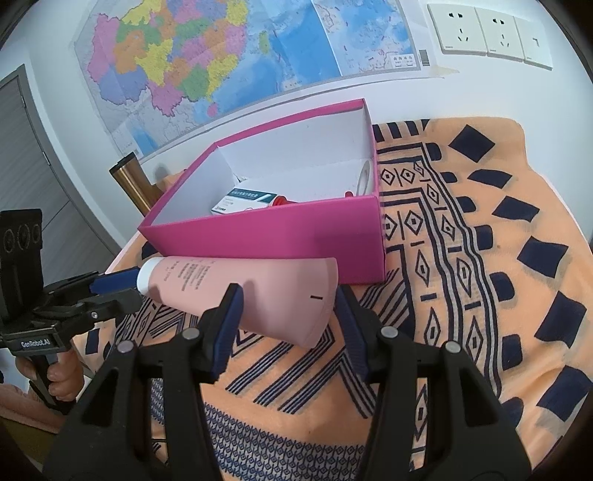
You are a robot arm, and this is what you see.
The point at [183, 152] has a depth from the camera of 54 cm.
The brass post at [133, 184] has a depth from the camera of 47 cm.
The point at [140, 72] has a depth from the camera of 38 cm.
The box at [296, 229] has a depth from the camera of 17 cm.
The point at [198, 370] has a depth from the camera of 6 cm.
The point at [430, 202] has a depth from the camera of 25 cm.
